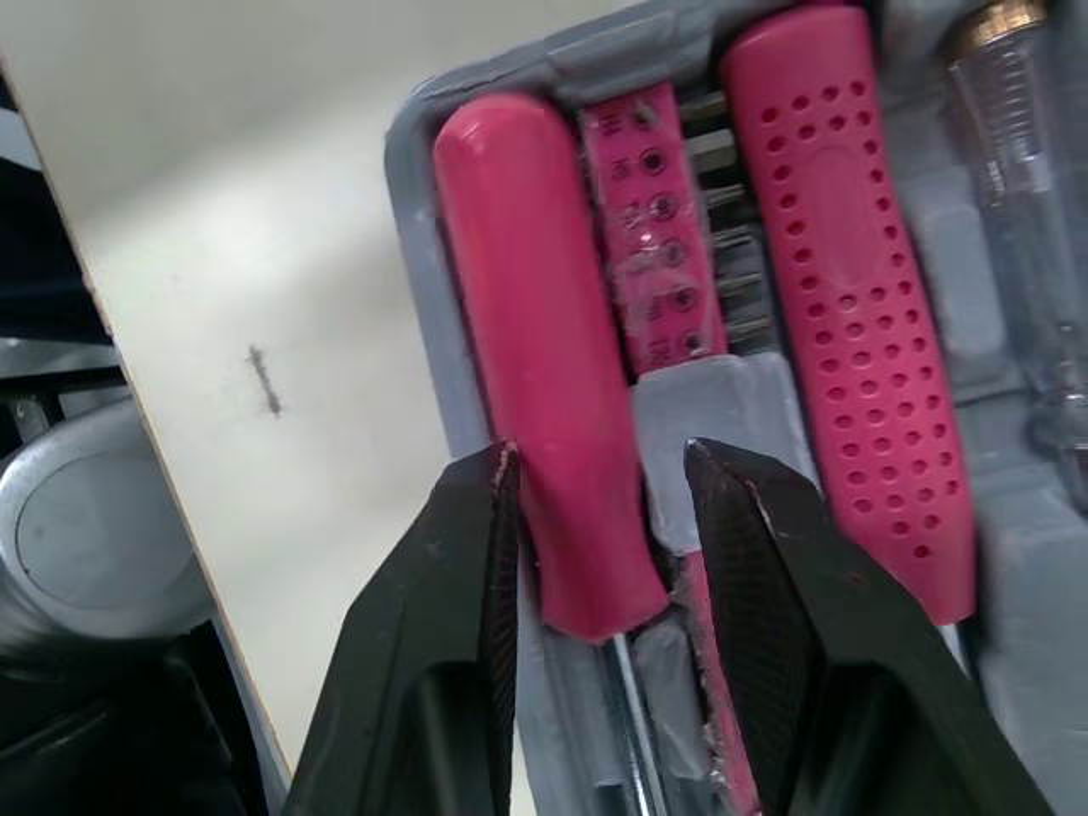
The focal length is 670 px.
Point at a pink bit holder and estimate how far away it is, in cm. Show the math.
Position in the image: (653, 238)
Edge pixels: (628, 96), (681, 362)
Apparent size = sqrt((681 - 628)^2 + (362 - 96)^2) = 271 px
Actual size ≈ 4.7 cm
Distance from the camera = focal length * actual size / apparent size = 670 * 4.7 / 271 = 11.6 cm
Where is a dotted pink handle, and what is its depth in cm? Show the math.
Position in the image: (859, 306)
Edge pixels: (789, 335), (927, 304)
Apparent size = sqrt((927 - 789)^2 + (335 - 304)^2) = 141 px
Actual size ≈ 2.3 cm
Distance from the camera = focal length * actual size / apparent size = 670 * 2.3 / 141 = 10.9 cm
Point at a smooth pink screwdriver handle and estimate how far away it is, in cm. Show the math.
Position in the image: (536, 356)
Edge pixels: (490, 96), (607, 639)
Apparent size = sqrt((607 - 490)^2 + (639 - 96)^2) = 555 px
Actual size ≈ 9.2 cm
Distance from the camera = focal length * actual size / apparent size = 670 * 9.2 / 555 = 11.1 cm
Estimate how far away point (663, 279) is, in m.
0.11
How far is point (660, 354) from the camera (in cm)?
11.4
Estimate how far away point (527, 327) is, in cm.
10.7
